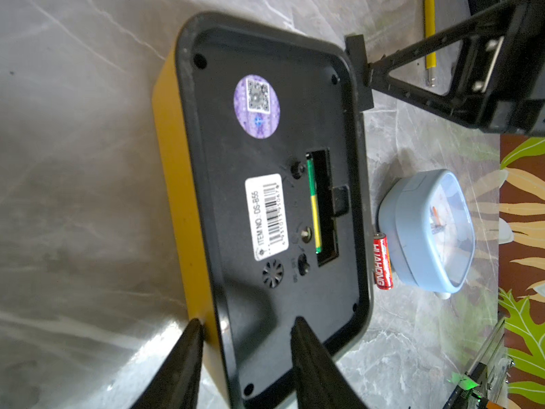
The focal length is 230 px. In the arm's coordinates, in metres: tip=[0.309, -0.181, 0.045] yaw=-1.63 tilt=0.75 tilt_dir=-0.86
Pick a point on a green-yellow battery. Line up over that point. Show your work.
Green-yellow battery: at (313, 202)
Going straight down, the gripper lands at: (247, 332)
Gap right in the picture ≈ 0.038 m
Gap up in the picture ≈ 0.050 m
Picture right, in the arm's axes = (cos(yaw), sin(yaw)) = (cos(-1.63), sin(-1.63)) = (-0.059, -0.998)
Picture up, in the arm's axes = (-sin(yaw), cos(yaw)) = (0.998, -0.059)
Move = gap right × picture right + gap up × picture up = 0.038 × (-0.059, -0.998) + 0.050 × (0.998, -0.059) = (0.048, -0.041) m
Target = tip + move = (0.309, -0.181) + (0.048, -0.041) = (0.357, -0.222) m
Length of the move = √(0.048² + (-0.041)²) = 0.063 m
Lined up already (within 0.02 m)? 0.063 ≥ 0.02, so no
